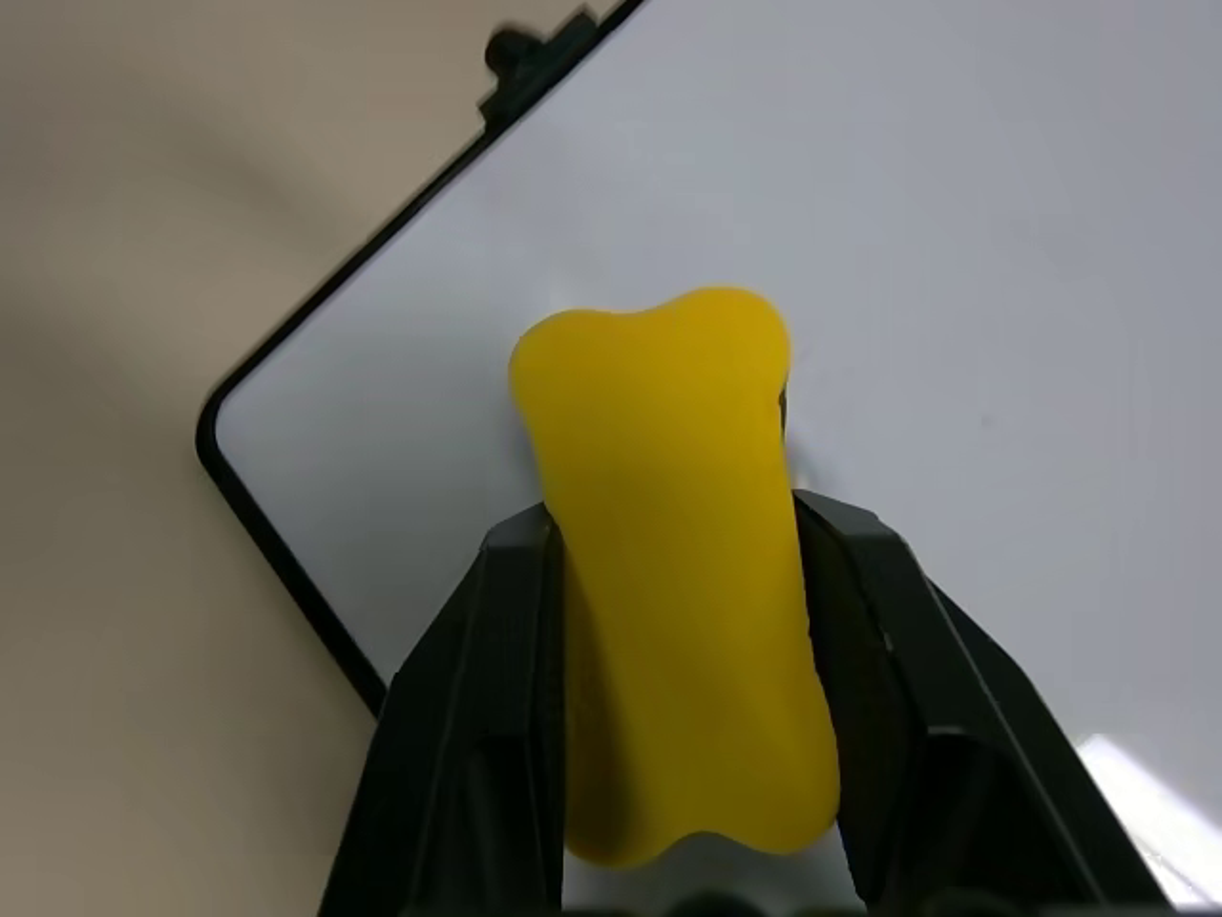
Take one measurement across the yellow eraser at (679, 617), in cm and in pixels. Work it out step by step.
Physical span ~ 6.1 cm
Endpoints: (644, 311), (704, 831)
Span in pixels = sqrt((704 - 644)**2 + (831 - 311)**2) = 523 px
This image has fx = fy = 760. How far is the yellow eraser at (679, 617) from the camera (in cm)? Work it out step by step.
Depth = focal length * physical span / span in pixels = 760 * 6.1 / 523 = 8.9 cm
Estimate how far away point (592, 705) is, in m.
0.085
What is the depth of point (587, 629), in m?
0.086
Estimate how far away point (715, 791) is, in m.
0.082
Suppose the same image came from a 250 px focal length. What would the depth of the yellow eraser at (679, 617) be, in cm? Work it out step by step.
Depth = focal length * physical span / span in pixels = 250 * 6.1 / 523 = 2.9 cm
